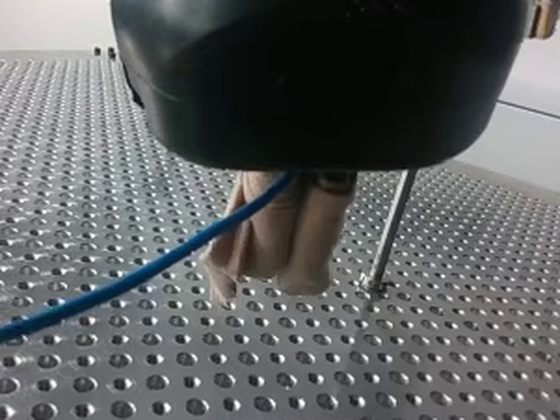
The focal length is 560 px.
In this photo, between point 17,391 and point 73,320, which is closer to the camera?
point 17,391

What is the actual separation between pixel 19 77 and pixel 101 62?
7.48 inches

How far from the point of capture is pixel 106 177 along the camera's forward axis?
1.378ft

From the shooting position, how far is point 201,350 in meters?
0.255

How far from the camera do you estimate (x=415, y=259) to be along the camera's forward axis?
0.396 m

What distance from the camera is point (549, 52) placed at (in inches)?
40.60

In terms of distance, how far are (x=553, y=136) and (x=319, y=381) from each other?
0.926 metres

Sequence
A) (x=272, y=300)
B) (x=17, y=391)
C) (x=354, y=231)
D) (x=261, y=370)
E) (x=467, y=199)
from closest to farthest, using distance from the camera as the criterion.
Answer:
(x=17, y=391), (x=261, y=370), (x=272, y=300), (x=354, y=231), (x=467, y=199)

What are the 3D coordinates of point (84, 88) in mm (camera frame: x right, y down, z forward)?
(-224, -139, 643)

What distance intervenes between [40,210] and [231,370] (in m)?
0.176

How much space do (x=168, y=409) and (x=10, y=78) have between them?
51.8 cm

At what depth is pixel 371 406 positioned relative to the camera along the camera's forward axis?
247mm

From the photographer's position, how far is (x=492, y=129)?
3.527ft

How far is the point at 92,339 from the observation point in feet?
0.814

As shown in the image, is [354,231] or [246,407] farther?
[354,231]

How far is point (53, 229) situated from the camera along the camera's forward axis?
326mm

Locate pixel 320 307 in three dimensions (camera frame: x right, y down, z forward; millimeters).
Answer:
(23, 54, 311)

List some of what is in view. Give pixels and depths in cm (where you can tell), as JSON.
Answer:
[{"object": "thin metal post", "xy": [389, 229], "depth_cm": 33.1}, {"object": "thin blue cable", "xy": [86, 298]}]
